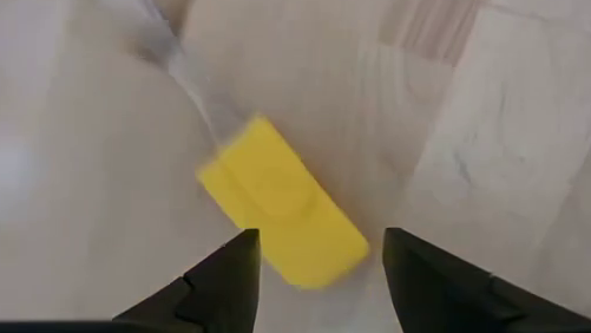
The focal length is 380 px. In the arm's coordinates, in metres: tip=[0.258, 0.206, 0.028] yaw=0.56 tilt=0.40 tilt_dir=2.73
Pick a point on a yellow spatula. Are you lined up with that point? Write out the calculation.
Yellow spatula: pixel (282, 204)
Going straight down, the gripper lands at: (329, 235)
Gap right in the image ≈ -0.015 m
Gap up in the image ≈ 0.010 m
Image right, in the arm's axes = (cos(yaw), sin(yaw)) = (cos(0.56), sin(0.56)) = (0.847, 0.531)
Image up, in the arm's axes = (-sin(yaw), cos(yaw)) = (-0.531, 0.847)
Move = gap right · image right + gap up · image up = -0.015 · (0.847, 0.531) + 0.010 · (-0.531, 0.847) = (-0.018, 0.001) m
Goal = tip + move = (0.258, 0.206) + (-0.018, 0.001) = (0.240, 0.207) m
Length of the move = √((-0.018)² + 0.001²) = 0.018 m
Lined up (within 0.02 m)? 0.018 < 0.02, so yes
